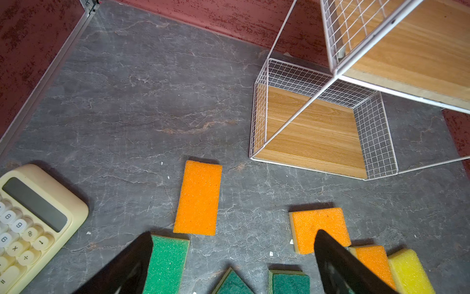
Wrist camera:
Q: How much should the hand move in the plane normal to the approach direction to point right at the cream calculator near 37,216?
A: You'd move 27.7 centimeters to the left and 10.2 centimeters down.
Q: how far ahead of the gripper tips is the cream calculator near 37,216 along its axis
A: It's 11.1 centimeters.
